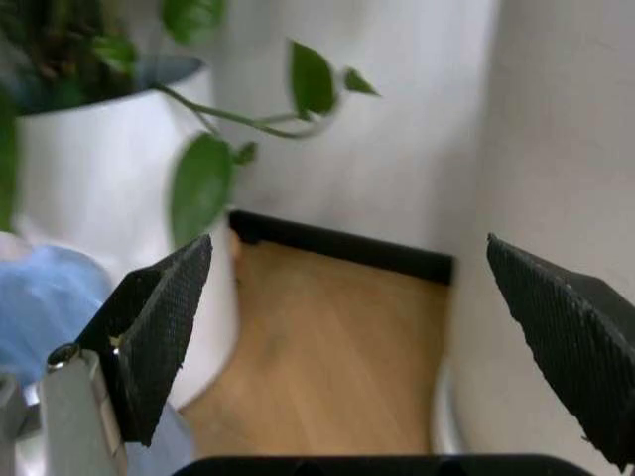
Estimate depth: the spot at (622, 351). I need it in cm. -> Estimated at 6.7cm.
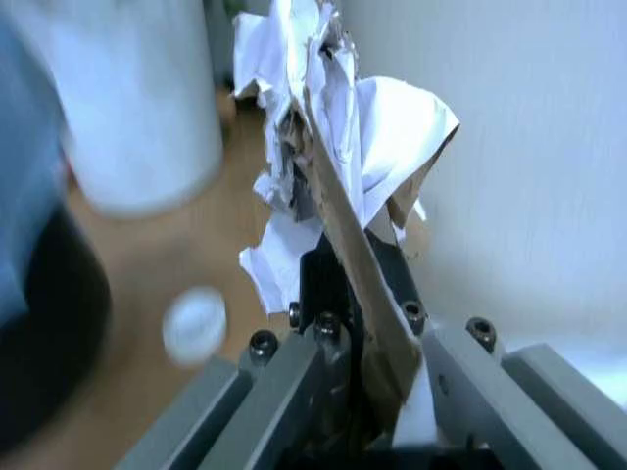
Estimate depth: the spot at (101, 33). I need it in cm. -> Estimated at 52.3cm.
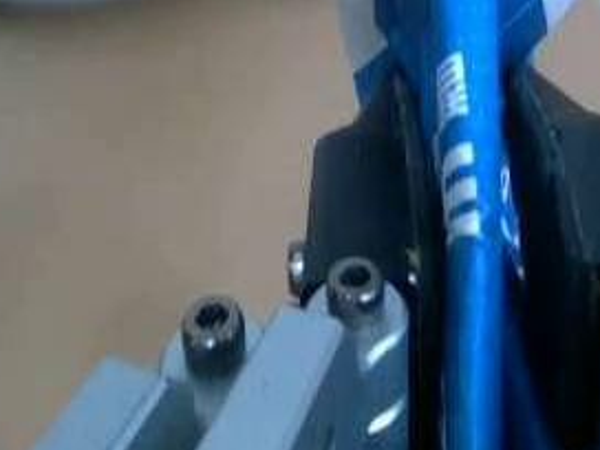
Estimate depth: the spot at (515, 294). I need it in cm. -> Estimated at 10.6cm.
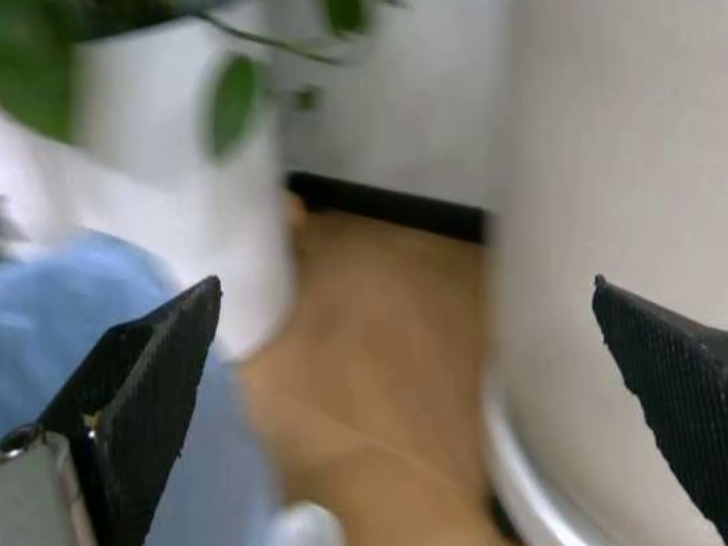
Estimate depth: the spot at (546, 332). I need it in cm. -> Estimated at 34.4cm.
